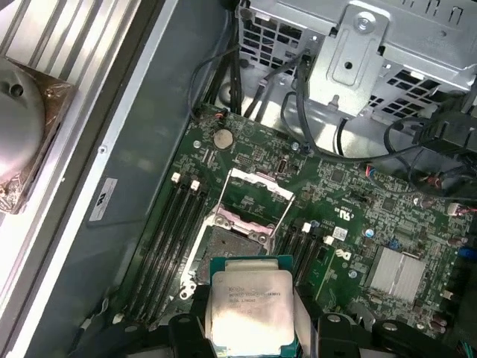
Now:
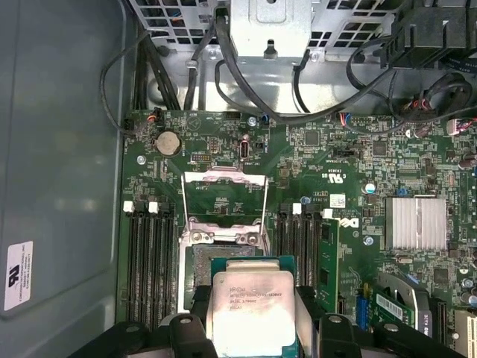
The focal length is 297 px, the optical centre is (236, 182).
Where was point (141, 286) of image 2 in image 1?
[161, 242]
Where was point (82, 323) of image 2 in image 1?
[113, 253]
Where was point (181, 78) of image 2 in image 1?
[250, 90]
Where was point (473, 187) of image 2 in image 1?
[452, 263]
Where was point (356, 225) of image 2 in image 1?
[347, 258]
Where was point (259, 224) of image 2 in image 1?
[272, 229]
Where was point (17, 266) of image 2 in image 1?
[105, 193]
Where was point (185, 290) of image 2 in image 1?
[194, 259]
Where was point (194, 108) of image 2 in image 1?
[251, 118]
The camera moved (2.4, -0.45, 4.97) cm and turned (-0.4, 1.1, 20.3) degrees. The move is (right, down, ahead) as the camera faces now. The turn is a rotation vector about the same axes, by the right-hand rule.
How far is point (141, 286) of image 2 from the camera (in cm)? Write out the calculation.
Same point in image 1: (161, 242)
Lens distortion: small
With the camera's turn undone = (161, 242) rotated by (0.4, -1.1, -20.3) degrees = (180, 263)
Shift in x = 180 - 141 = 39 px
Pixels from centre = 180 - 236 = -56 px
Depth = (focal length * move right - pixels from centre * move ahead) / shift = (297 * 2.4 - (-56) * 4.97) / 39 = (712.8 - (-278.32)) / 39 = 991.12 / 39 = 25.4 cm
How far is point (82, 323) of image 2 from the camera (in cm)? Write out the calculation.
Same point in image 1: (113, 253)
Lens distortion: small
With the camera's turn undone = (113, 253) rotated by (0.4, -1.1, -20.3) degrees = (139, 291)
Shift in x = 139 - 82 = 57 px
Pixels from centre = 139 - 236 = -97 px
Depth = (focal length * move right - pixels from centre * move ahead) / shift = (297 * 2.4 - (-97) * 4.97) / 57 = (712.8 - (-482.09)) / 57 = 1194.89 / 57 = 21.0 cm
